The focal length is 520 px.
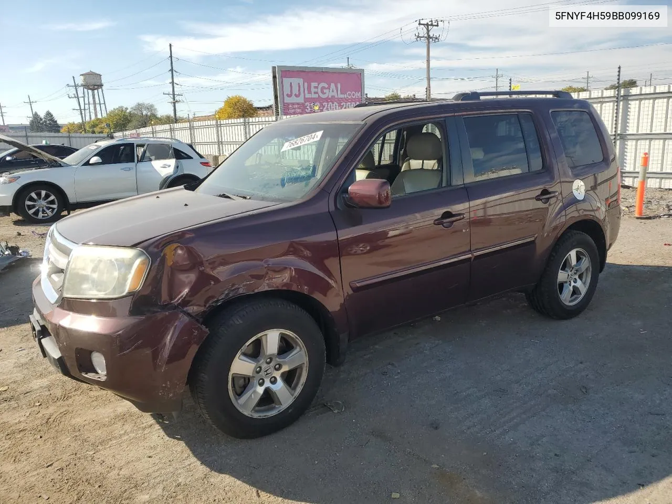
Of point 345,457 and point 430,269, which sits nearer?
point 345,457

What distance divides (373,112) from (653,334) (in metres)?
3.02

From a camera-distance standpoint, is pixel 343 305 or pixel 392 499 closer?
pixel 392 499

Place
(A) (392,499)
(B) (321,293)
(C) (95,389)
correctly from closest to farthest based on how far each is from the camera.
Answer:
(A) (392,499), (B) (321,293), (C) (95,389)

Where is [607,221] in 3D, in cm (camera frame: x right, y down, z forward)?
(252, -28, 479)

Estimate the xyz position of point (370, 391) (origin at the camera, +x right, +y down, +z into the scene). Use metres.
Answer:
(0.24, 0.96, 3.52)

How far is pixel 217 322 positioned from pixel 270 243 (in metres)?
0.51

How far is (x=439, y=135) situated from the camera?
378 centimetres

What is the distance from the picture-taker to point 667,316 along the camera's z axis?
4.71 metres

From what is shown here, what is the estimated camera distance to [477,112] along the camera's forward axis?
396 centimetres

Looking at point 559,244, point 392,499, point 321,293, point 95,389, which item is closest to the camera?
point 392,499

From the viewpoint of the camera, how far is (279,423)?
3025 millimetres

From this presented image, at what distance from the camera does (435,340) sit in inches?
170

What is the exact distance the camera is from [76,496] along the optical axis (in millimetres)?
2582

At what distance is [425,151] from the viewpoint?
387 centimetres

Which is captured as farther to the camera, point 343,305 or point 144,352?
point 343,305

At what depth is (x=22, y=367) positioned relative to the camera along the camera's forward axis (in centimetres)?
401

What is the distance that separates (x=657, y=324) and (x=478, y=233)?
2092 millimetres

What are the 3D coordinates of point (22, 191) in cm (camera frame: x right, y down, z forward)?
(-631, -122, 1038)

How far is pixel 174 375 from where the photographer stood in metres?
2.63

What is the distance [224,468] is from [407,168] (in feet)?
7.98

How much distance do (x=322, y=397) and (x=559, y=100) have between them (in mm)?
3301

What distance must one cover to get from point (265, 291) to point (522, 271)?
91.0 inches
